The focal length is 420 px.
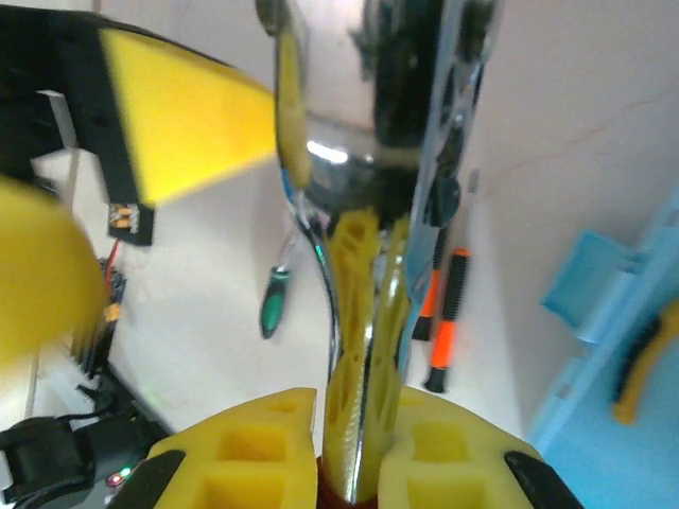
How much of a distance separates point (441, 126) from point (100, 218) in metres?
0.59

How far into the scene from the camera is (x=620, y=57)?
0.22 metres

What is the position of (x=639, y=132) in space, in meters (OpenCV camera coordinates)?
(0.156, -0.064, 0.214)

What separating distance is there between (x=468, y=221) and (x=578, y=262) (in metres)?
0.07

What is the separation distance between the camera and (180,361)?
45.1cm

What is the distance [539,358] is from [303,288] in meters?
0.18

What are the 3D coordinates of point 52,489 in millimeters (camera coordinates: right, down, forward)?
(-267, 220, 387)

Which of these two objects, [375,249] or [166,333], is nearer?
[375,249]

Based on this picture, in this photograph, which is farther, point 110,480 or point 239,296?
point 110,480

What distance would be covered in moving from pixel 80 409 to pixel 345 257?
68.7 centimetres

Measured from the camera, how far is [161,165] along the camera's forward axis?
0.14 metres

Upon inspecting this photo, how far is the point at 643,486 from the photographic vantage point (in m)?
0.21

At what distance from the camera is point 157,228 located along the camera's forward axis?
46.8cm

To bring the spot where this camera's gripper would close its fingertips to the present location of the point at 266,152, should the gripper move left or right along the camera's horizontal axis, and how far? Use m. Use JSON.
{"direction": "left", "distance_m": 0.024}

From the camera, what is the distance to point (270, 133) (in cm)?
13.3

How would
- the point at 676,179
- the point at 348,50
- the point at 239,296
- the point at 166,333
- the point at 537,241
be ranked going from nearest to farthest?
the point at 348,50 → the point at 676,179 → the point at 537,241 → the point at 239,296 → the point at 166,333

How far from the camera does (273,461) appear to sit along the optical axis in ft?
0.21

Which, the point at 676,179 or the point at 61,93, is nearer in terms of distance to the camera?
the point at 61,93

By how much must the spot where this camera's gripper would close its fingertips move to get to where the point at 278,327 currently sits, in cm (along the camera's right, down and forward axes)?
(-5.3, 3.0, 27.1)

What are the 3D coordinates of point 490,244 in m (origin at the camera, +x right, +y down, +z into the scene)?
(0.095, -0.006, 0.259)

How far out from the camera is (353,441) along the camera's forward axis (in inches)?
2.37

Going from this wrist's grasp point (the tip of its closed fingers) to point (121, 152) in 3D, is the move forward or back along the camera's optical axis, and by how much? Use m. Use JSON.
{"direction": "forward", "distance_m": 0.051}

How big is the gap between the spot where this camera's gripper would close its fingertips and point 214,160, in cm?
9.1

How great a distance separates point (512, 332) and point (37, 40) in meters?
0.26

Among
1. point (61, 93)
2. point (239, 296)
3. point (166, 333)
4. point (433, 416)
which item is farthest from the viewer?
point (166, 333)

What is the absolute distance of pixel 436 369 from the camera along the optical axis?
271 mm

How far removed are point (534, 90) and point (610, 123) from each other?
4.5 centimetres
